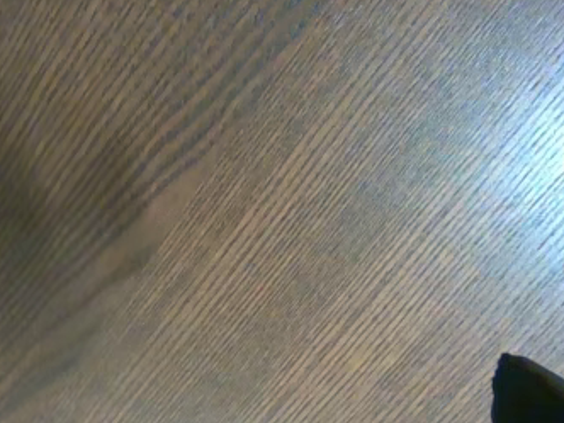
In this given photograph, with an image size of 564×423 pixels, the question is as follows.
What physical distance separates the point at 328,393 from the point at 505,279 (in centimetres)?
7.7

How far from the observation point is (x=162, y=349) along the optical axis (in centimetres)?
21.2

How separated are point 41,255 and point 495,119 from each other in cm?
16.9

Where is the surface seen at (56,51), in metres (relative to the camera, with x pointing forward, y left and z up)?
(0.181, 0.078, 0.056)

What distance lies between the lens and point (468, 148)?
0.198m

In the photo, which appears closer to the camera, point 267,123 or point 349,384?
point 267,123

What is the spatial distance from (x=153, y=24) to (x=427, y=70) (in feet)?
0.306

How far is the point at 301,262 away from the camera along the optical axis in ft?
0.674

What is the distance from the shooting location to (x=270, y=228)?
202mm

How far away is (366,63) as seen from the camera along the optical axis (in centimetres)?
18.9

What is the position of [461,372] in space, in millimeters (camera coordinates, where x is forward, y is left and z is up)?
(220, -66, -60)

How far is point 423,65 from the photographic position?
0.190 metres

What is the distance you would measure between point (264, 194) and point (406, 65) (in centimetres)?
6.5

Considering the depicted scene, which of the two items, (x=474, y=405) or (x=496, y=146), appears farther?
(x=474, y=405)

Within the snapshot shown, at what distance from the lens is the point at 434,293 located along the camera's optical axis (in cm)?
21.1

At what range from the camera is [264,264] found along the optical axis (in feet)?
0.673

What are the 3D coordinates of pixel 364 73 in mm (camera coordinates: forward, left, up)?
(190, -27, 47)

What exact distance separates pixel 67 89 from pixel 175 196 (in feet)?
0.178

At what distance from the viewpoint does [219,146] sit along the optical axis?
0.633ft

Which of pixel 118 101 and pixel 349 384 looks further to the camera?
pixel 349 384

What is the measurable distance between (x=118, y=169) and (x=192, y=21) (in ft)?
0.191
